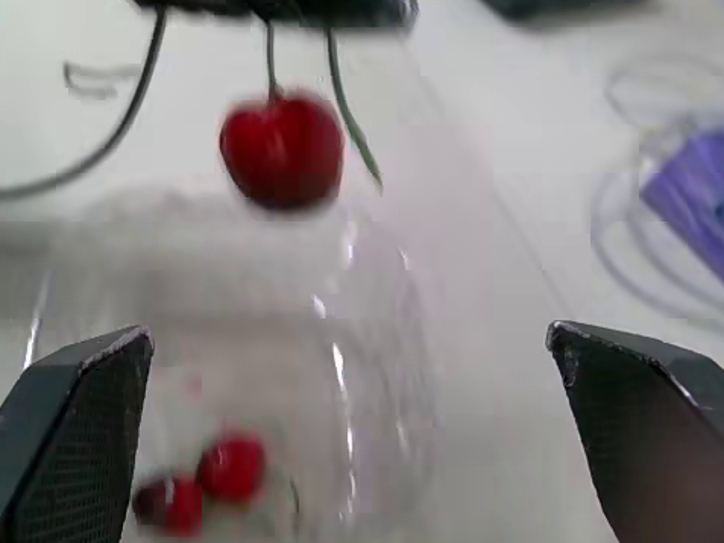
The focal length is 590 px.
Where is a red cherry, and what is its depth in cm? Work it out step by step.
Pixel: (232, 461)
Endpoints: (231, 434), (231, 501)
Apparent span = 501 - 434 = 67 px
Physical span: about 2.9 cm
Depth = focal length * physical span / apparent span = 590 * 2.9 / 67 = 25.5 cm
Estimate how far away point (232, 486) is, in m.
0.259
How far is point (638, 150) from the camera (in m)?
0.459
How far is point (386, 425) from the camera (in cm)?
30.0
